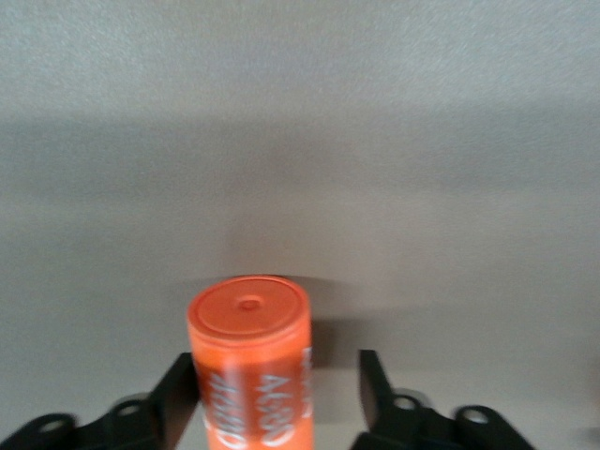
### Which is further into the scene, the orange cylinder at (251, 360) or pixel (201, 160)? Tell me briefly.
pixel (201, 160)

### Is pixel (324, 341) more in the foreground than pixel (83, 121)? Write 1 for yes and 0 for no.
0

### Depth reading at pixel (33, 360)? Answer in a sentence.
Pixel (33, 360) sits about 0.173 m away.

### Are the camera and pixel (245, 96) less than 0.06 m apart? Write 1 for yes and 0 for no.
0

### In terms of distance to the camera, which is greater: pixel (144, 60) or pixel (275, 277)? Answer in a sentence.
I think pixel (275, 277).

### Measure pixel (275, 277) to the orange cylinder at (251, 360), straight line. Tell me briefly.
Roughly 0.042 m.

